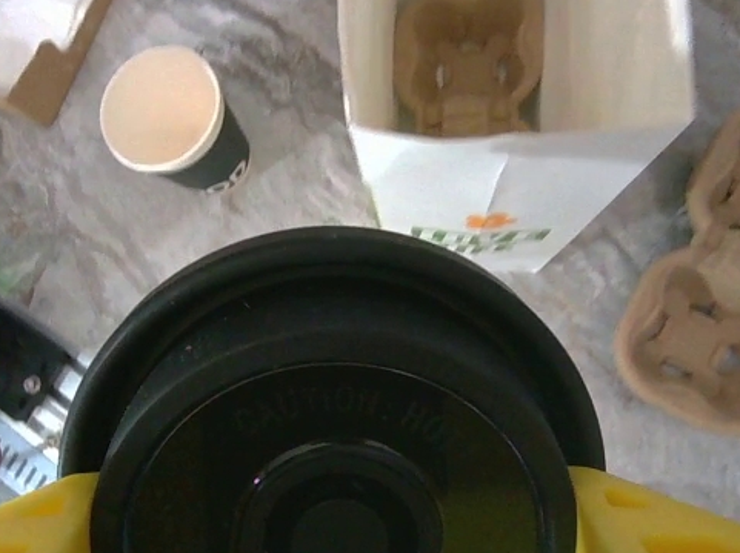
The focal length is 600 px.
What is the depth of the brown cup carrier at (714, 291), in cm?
38.1
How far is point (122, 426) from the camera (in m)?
0.082
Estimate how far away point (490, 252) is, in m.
0.371
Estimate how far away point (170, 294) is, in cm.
9.0
